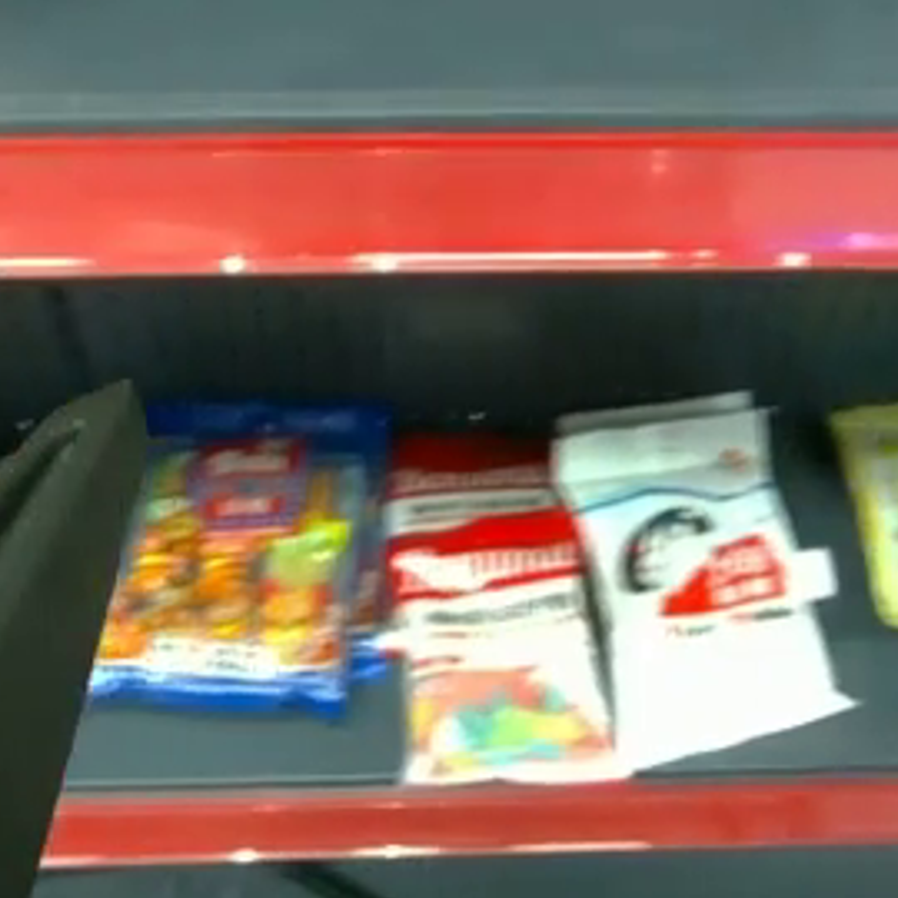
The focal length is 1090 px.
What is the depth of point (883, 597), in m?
0.697
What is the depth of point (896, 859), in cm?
97.9
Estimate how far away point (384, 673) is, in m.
0.649
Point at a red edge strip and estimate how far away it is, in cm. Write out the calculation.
Position in the image: (696, 197)
Edge pixels: (552, 135), (553, 272)
Size in the image = √((553 - 552)² + (272 - 135)²) = 137 px
Physical size ≈ 3.9 cm
Depth = focal length × physical size / size in the image = 1090 × 3.9 / 137 = 31.0 cm
